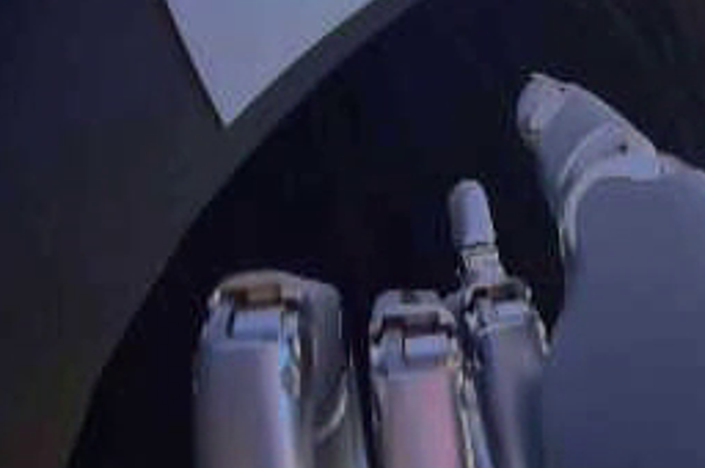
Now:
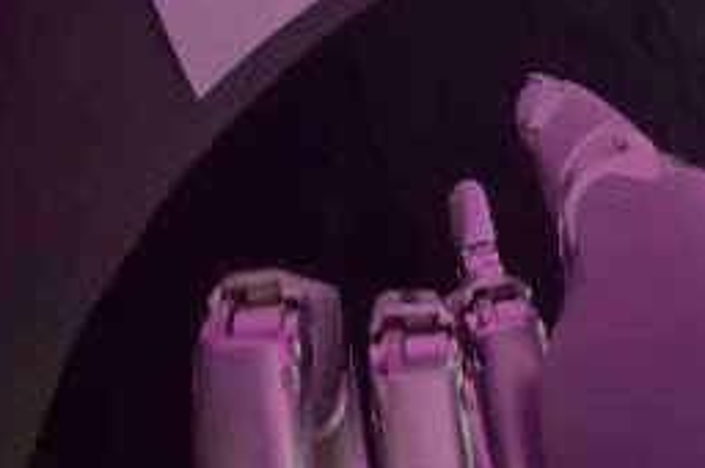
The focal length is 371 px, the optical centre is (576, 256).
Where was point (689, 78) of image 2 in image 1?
[698, 75]
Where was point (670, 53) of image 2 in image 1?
[678, 51]
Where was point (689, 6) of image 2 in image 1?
[696, 3]
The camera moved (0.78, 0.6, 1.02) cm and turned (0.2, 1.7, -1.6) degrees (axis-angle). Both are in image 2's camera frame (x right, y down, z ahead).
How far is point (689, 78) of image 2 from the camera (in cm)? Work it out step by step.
Match in image 1: (698, 75)
Lens distortion: too large to triangulate
Depth by eye ≈ 101.8 cm
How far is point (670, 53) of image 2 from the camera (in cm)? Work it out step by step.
Match in image 1: (678, 51)
Lens distortion: too large to triangulate
Depth by eye ≈ 99.3 cm
